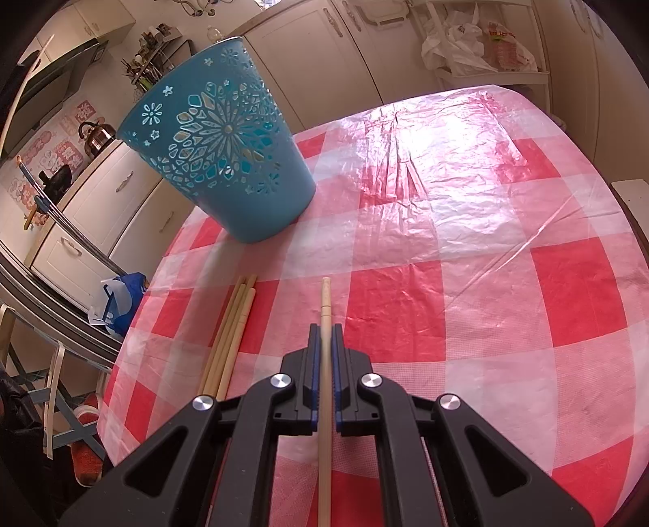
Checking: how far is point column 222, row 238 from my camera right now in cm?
25.8 centimeters

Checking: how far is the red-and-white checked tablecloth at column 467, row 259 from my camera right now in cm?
12.2 centimeters

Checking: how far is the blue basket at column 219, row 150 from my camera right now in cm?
14.3 centimeters

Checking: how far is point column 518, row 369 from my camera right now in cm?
7.9 centimeters

